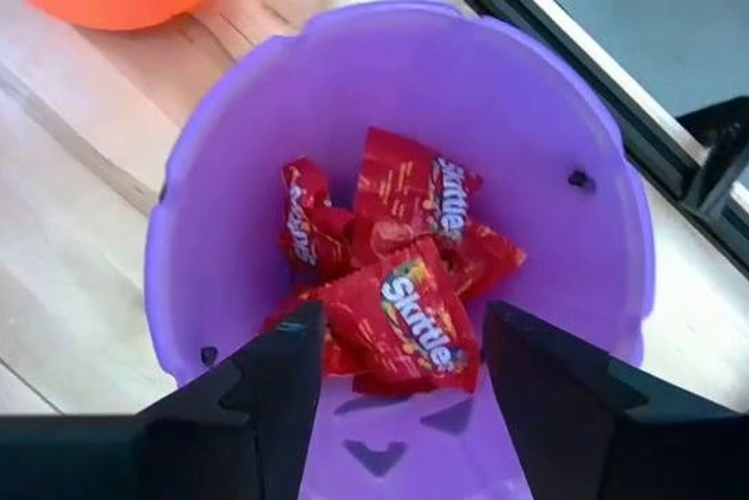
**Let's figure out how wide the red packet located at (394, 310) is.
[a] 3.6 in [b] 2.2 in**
b

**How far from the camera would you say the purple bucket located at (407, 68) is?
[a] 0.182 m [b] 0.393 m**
a

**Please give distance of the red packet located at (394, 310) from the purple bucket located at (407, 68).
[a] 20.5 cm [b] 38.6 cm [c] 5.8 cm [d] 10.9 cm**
d

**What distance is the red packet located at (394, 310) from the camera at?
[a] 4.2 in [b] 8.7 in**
b

